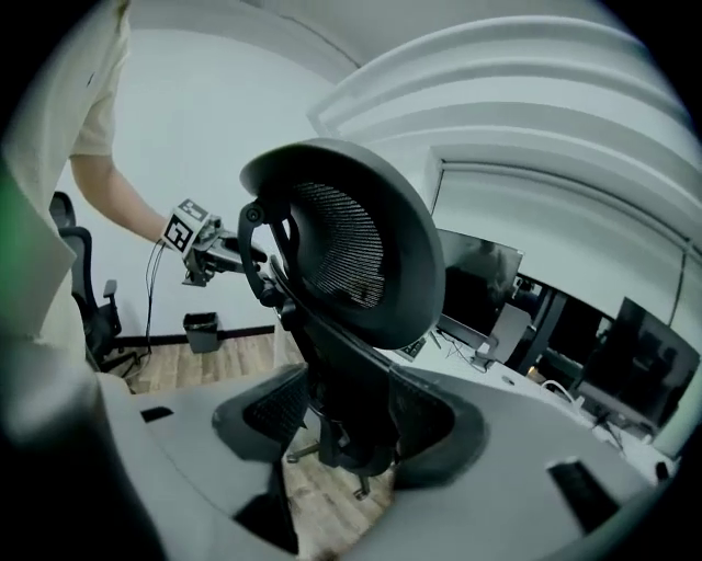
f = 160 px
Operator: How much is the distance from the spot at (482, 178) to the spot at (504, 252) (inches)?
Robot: 27.6 inches
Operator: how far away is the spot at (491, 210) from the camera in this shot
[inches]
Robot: 30.7 inches
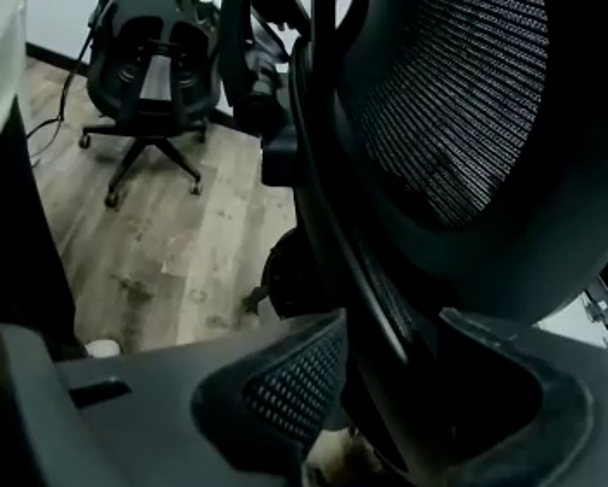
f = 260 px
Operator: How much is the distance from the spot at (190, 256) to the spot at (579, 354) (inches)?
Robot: 47.9 inches
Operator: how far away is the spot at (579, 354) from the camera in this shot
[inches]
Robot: 1.7 inches
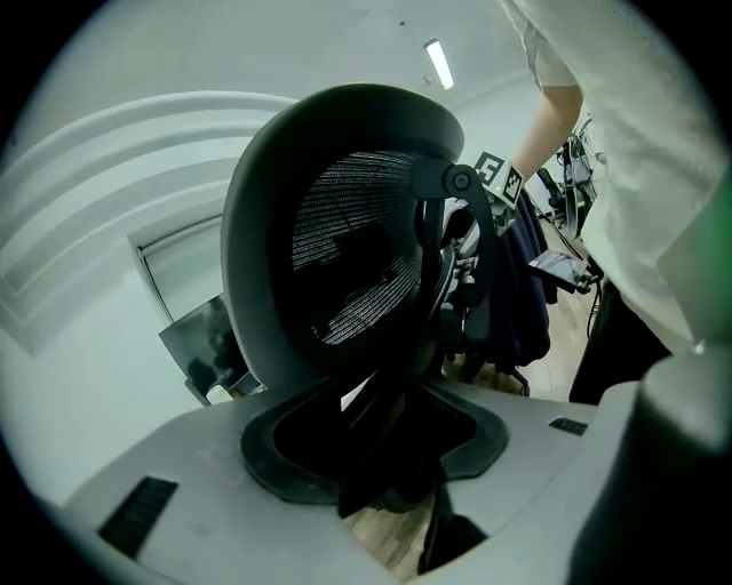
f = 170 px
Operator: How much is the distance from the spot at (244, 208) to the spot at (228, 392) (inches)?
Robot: 32.8 inches
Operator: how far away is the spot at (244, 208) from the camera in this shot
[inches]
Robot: 2.6 inches
